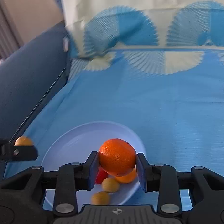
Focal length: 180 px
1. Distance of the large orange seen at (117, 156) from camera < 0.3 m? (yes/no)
yes
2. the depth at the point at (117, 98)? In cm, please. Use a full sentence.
The point at (117, 98) appears at a camera distance of 44 cm.
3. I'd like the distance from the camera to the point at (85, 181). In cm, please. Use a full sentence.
The camera is separated from the point at (85, 181) by 9 cm.
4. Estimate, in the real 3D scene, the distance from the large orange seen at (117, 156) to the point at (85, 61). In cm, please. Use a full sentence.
A string stretched from the large orange seen at (117, 156) to the point at (85, 61) would measure 53 cm.
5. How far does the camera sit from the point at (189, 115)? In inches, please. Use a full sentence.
The point at (189, 115) is at a depth of 13 in.
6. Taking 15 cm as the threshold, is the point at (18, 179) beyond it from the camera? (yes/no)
no
